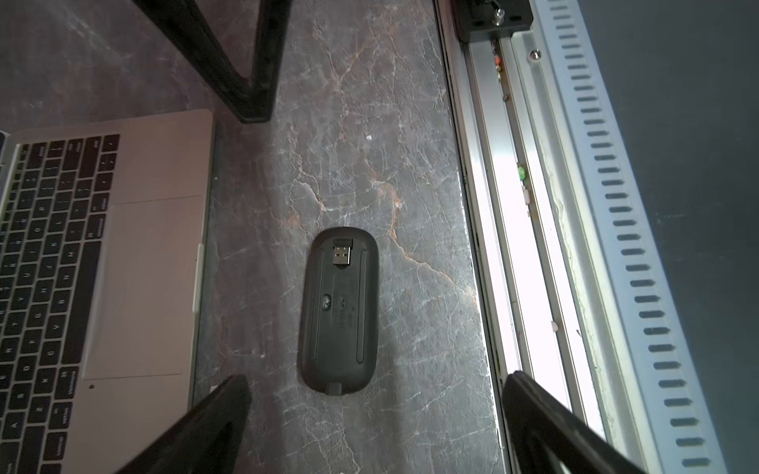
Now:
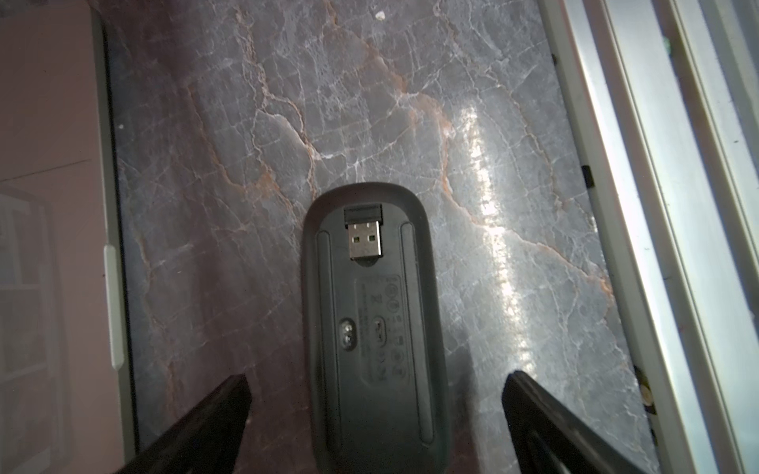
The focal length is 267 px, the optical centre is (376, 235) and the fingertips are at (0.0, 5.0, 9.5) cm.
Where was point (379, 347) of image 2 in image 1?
[341, 310]
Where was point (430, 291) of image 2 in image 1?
[373, 287]
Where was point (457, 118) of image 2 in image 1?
[404, 198]
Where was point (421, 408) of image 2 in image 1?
[359, 344]
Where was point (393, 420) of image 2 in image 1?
[343, 348]
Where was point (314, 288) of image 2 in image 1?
[312, 277]
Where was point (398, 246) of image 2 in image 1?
[358, 261]
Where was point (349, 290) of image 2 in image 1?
[330, 280]
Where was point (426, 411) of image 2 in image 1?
[361, 346]
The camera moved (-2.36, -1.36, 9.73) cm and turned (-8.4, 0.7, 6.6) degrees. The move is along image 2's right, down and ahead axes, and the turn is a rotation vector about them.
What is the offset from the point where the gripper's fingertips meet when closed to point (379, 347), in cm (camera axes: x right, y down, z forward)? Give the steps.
Match in image 1: (341, 310)
Lens distortion: small
Corrected for the turn = (341, 310) rotated by (8.4, -0.7, -6.6) degrees = (345, 273)
Parallax in y = 273 - 347 = -74 px
Pixels from centre = 273 - 235 = 38 px
Depth = (focal length * move down - pixels from centre * move ahead) / parallax = (267 * (-1.36) - 38 * 9.73) / (-74) = (-363.12 - 369.74) / (-74) = -732.86 / (-74) = 9.9 cm
Right of the camera ~ 0.1 cm
Down from the camera ~ 3.9 cm
From the fingertips = (right, down, depth) - fingertips = (0.1, 3.9, 9.9) - (0.0, 5.0, 9.5) = (0.1, -1.1, 0.4) cm
If I closed now, would that point be between the fingertips? maybe
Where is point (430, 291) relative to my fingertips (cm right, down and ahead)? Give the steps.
Match in image 1: (373, 287)
Lens distortion: small
Corrected for the turn = (373, 287) rotated by (8.4, -0.7, -6.6) degrees = (373, 247)
Parallax in x = 373 - 430 = -57 px
Pixels from centre = 373 - 376 = -3 px
Depth = (focal length * move right - pixels from centre * move ahead) / parallax = (267 * (-2.36) - (-3) * 9.73) / (-57) = (-630.12 - (-29.19)) / (-57) = -600.93 / (-57) = 10.5 cm
Right of the camera = (x - centre x) * depth / focal length = (430 - 376) * 10.5 / 267 = 2.1 cm
Down from the camera = (y - centre y) * depth / focal length = (291 - 235) * 10.5 / 267 = 2.2 cm
From the fingertips = (right, down, depth) - fingertips = (2.1, 2.2, 10.5) - (0.0, 5.0, 9.5) = (2.1, -2.8, 1.0) cm
If I closed now, would that point be between the fingertips? no
